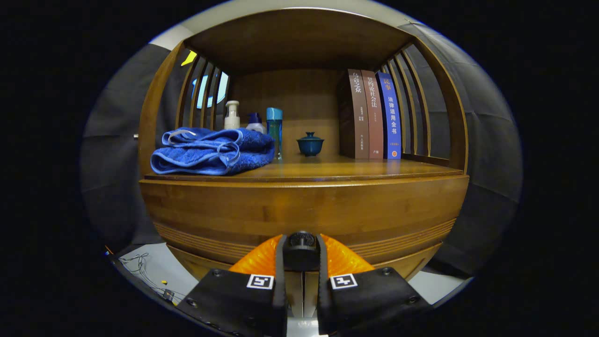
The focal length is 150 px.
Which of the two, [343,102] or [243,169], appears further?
[343,102]

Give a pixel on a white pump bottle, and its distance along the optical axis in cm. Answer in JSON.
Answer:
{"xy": [232, 115], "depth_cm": 34.1}

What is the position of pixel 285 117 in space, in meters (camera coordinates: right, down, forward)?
(-0.058, -0.212, 0.459)

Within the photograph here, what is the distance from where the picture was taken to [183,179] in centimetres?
14.8

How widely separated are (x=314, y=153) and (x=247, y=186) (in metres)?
0.272

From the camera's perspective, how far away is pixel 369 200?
5.51 inches

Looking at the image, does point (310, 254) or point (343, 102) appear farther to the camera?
point (343, 102)

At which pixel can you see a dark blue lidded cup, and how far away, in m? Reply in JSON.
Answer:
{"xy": [310, 144], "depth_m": 0.369}

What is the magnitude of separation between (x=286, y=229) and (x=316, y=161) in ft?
0.562

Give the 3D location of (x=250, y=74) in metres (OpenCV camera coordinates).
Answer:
(-0.192, -0.417, 0.417)

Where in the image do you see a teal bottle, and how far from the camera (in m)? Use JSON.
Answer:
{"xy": [274, 132], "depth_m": 0.351}

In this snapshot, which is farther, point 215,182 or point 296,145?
point 296,145

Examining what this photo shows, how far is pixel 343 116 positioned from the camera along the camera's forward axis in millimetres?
397

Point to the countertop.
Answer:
[355,171]

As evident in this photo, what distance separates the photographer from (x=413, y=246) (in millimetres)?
150

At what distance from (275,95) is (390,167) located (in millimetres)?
437

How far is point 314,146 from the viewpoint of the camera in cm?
37.4

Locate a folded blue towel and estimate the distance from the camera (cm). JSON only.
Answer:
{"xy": [213, 152], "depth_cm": 16.0}

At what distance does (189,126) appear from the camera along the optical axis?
10.69 inches

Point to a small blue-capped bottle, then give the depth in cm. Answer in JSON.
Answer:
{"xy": [255, 122], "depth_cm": 36.5}

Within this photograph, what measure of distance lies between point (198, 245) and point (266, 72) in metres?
0.592

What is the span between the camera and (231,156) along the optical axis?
15.5 centimetres

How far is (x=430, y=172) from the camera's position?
5.91 inches
